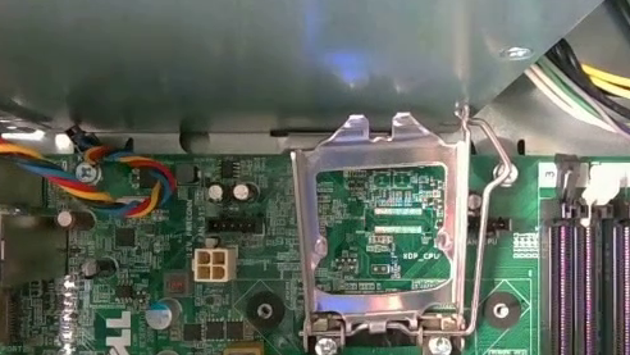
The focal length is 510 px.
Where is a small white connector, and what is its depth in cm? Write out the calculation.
Position in the image: (215, 263)
Edge pixels: (214, 247), (214, 282)
Apparent size = 282 - 247 = 35 px
Actual size ≈ 1.0 cm
Depth = focal length × actual size / apparent size = 510 × 1.0 / 35 = 14.6 cm
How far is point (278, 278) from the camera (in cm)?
15.9
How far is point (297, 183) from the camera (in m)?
0.133
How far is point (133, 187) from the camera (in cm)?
15.8
